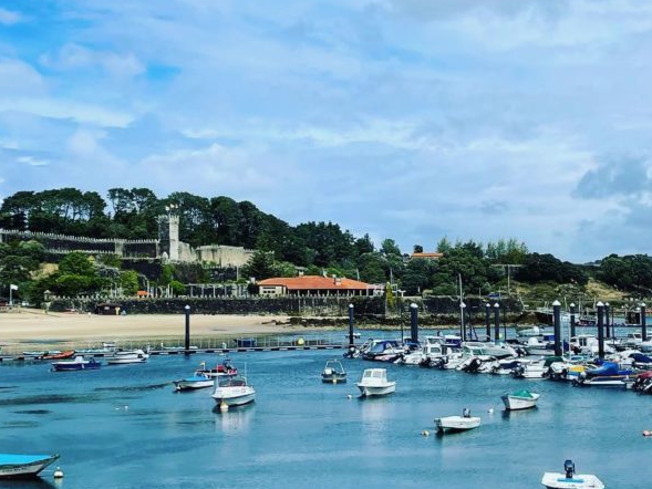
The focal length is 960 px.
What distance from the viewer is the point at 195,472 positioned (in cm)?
3652

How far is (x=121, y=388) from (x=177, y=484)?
30.4 meters

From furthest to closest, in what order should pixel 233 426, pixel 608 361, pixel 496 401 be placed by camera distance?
pixel 608 361
pixel 496 401
pixel 233 426

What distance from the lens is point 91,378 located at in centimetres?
6946

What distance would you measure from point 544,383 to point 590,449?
2610 centimetres

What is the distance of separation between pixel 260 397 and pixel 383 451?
766 inches

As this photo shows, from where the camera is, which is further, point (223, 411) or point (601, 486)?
point (223, 411)

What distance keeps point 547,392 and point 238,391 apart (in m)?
20.2

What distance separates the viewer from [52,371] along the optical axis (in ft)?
243

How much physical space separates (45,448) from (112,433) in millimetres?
4613

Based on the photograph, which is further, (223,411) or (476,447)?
(223,411)

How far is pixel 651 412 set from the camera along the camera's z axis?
5131 cm

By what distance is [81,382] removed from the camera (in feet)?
220

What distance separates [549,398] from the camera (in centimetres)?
5798

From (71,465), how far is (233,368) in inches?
1219

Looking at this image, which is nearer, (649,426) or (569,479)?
(569,479)

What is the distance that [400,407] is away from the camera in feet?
180

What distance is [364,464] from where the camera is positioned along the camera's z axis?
37982mm

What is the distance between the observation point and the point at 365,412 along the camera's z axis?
53192 mm

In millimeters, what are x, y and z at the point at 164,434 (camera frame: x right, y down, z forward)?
(-7535, 8874, 45432)

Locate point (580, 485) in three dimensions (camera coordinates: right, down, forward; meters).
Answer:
(7.96, 7.53, 29.94)

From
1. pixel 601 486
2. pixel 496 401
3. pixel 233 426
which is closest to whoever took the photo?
pixel 601 486

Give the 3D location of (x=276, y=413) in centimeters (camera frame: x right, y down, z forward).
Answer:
(-269, 916, 5252)
